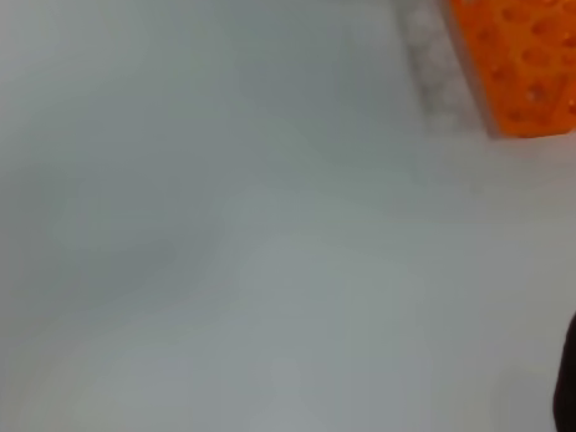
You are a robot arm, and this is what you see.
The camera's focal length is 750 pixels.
**Question:** Is the rack at pixel (552, 15) on the gripper's right or left side?
**Answer:** right

**Question:** tcp to the rack at pixel (552, 15) along the approach axis, how far
**Answer:** 31.5 cm

